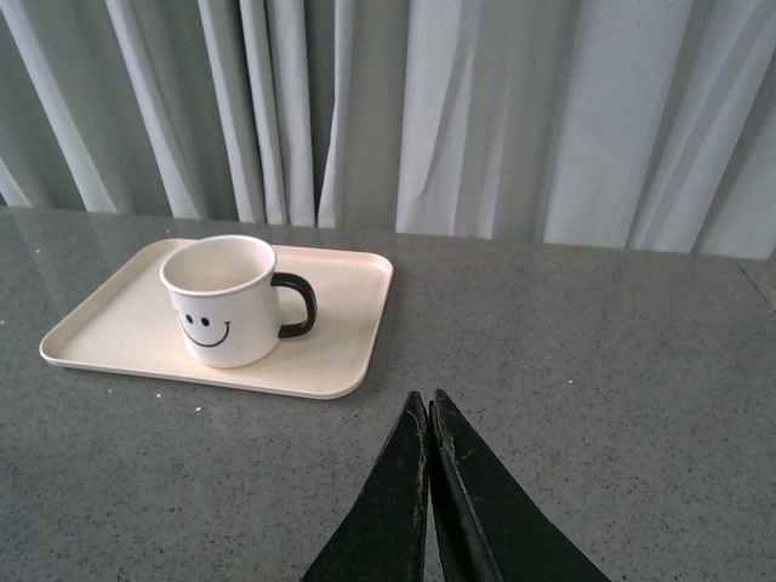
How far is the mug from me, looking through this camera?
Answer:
18.1 inches.
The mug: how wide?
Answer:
4.1 inches.
